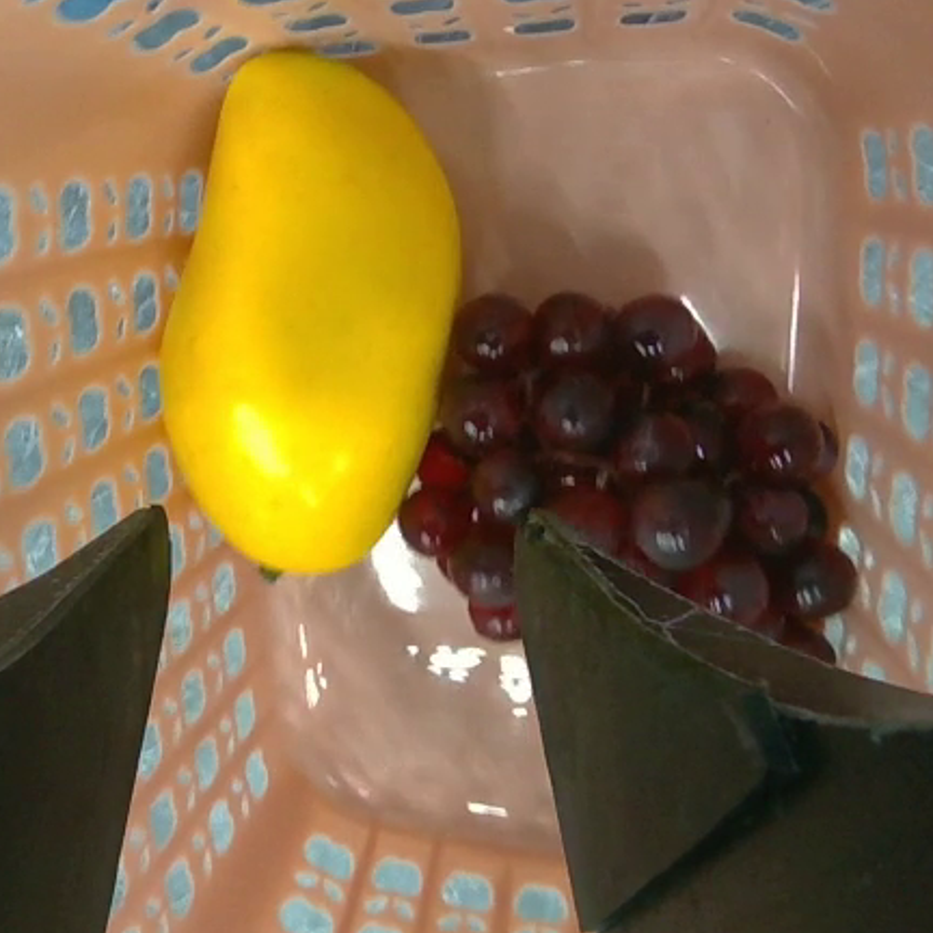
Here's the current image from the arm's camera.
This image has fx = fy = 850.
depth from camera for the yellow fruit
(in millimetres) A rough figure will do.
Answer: I'd estimate 175 mm.
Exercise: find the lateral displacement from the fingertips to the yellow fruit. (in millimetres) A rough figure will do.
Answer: Roughly 6 mm to the left.
